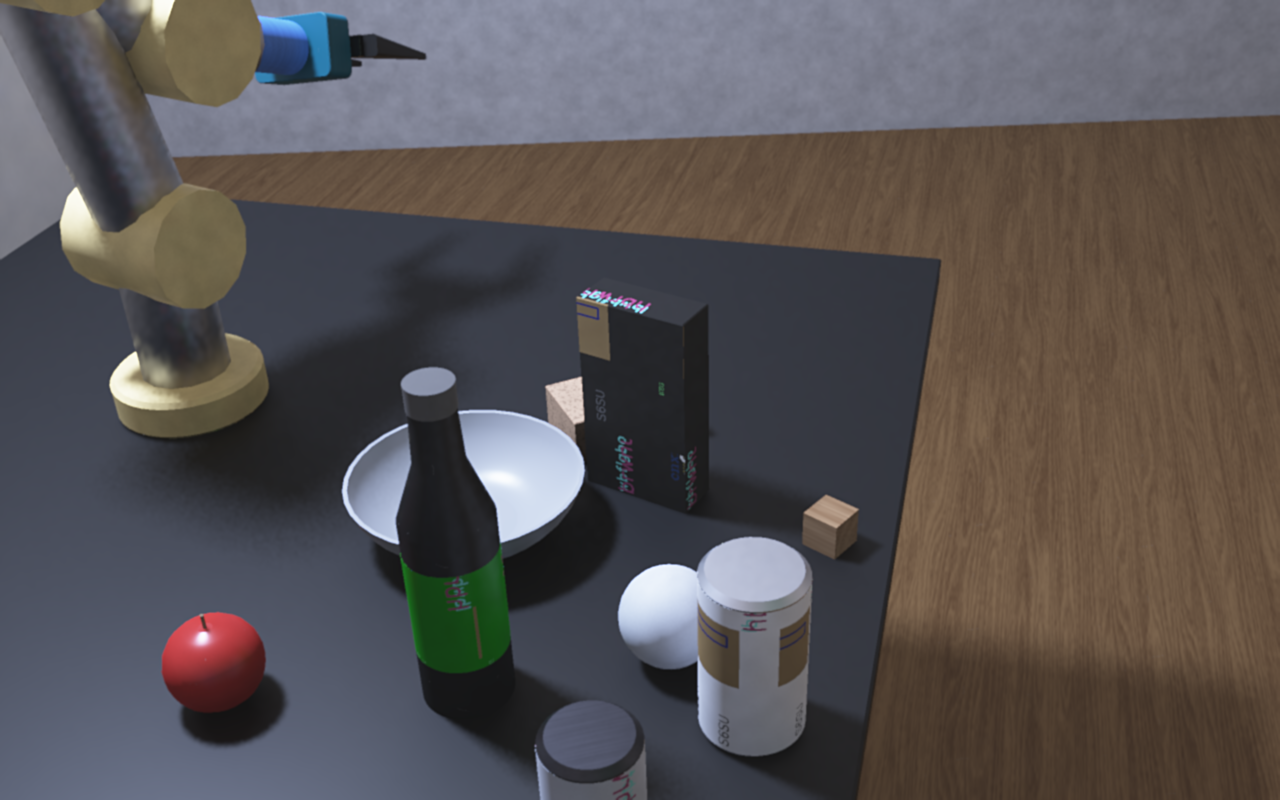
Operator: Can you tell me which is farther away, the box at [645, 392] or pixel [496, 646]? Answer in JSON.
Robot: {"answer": "box at [645, 392]"}
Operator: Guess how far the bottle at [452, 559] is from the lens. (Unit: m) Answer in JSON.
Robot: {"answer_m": 0.770}
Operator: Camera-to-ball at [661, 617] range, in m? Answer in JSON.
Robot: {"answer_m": 0.831}
